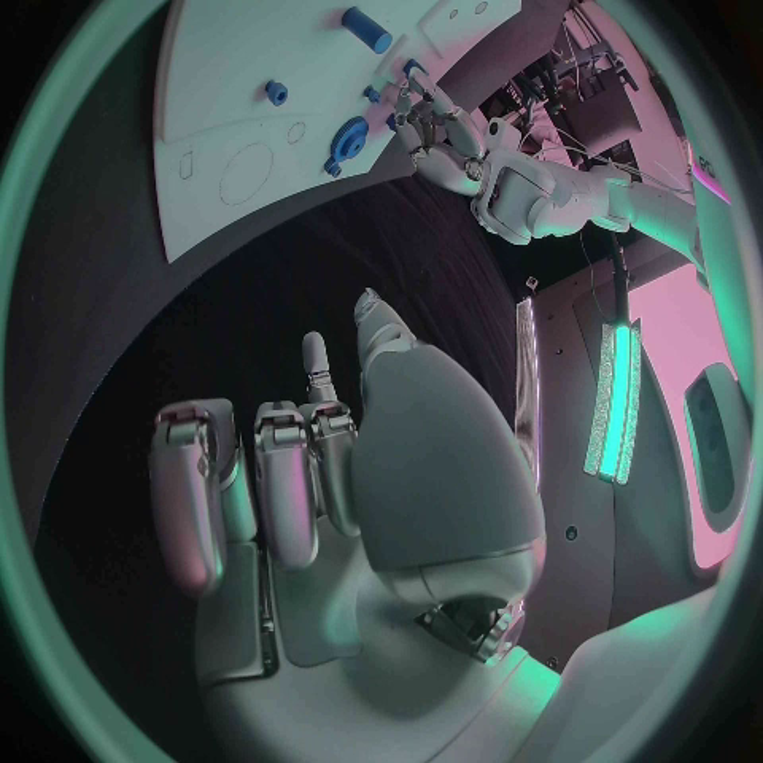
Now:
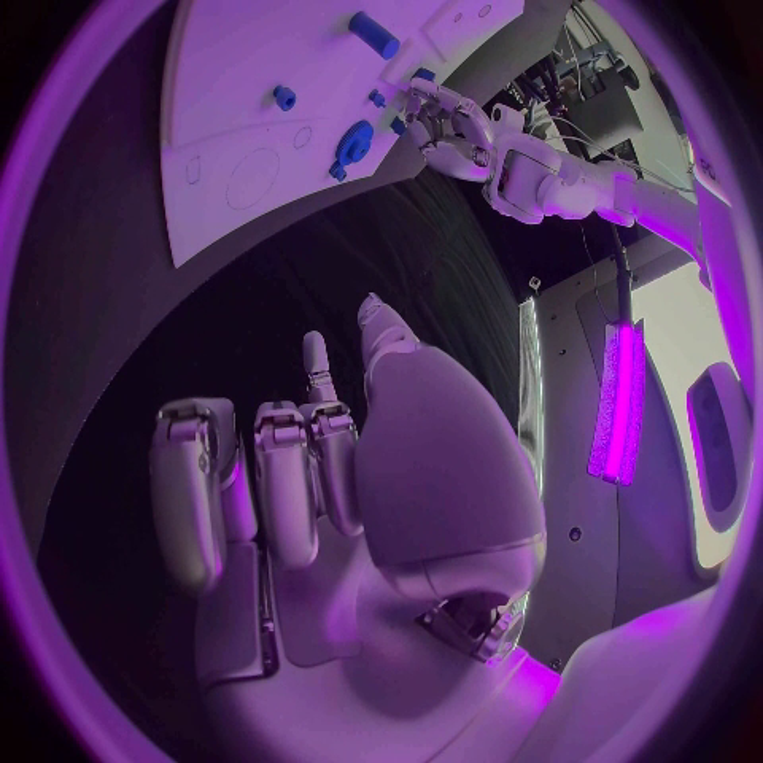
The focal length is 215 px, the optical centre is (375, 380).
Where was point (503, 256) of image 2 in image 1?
[500, 256]
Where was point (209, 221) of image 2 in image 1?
[202, 216]
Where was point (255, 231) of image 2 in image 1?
[249, 227]
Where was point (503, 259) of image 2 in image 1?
[500, 259]
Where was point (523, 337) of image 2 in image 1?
[520, 334]
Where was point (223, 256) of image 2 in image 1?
[217, 252]
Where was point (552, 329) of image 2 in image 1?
[549, 329]
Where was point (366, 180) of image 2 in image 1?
[361, 177]
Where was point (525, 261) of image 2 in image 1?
[523, 262]
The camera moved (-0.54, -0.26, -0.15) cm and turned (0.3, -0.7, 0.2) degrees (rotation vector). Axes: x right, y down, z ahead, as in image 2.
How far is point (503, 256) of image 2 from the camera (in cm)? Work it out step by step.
Match in image 1: (500, 256)
Lens distortion: too large to triangulate
Depth by eye ≈ 226.5 cm
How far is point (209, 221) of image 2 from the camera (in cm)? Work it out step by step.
Match in image 1: (202, 216)
Lens distortion: too large to triangulate
Depth by eye ≈ 14.5 cm
